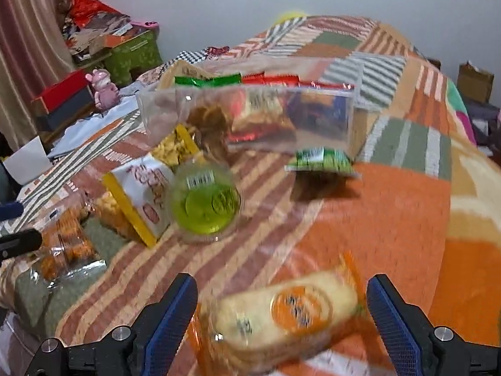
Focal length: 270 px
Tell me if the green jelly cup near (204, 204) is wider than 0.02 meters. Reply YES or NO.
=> YES
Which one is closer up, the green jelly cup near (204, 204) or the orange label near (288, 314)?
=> Looks like the orange label.
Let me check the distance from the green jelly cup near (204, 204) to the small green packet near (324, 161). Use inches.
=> About 3.7 inches.
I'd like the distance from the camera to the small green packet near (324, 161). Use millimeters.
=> Maybe 203 millimeters.
